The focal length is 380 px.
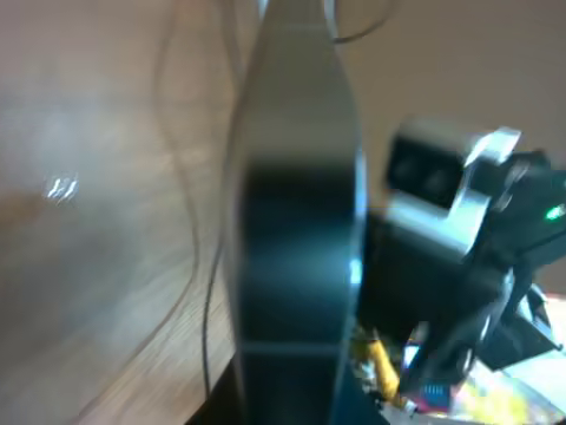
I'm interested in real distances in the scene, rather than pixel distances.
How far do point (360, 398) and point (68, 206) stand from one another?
0.217 metres

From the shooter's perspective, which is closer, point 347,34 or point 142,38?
point 142,38

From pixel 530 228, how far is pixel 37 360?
0.298m

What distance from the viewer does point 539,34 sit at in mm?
721

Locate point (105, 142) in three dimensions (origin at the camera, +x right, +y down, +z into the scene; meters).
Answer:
(-0.115, -0.046, 0.249)

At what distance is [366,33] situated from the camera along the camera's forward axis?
2.686ft

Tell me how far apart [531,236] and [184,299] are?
27.4 cm

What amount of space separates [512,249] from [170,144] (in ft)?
0.855

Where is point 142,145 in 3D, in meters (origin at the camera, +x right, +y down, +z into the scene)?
(-0.103, -0.049, 0.282)

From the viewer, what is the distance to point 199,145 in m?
0.355

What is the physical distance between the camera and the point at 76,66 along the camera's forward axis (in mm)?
226

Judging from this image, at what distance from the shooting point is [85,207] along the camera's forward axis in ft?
0.775

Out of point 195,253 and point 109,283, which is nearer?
point 109,283

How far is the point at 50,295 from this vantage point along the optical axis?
0.216m

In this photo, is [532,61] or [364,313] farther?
[532,61]

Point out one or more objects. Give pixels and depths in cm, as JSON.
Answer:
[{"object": "phone", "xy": [298, 236], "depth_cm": 4.7}]

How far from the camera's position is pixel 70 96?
0.732ft

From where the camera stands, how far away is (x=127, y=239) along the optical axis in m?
0.273
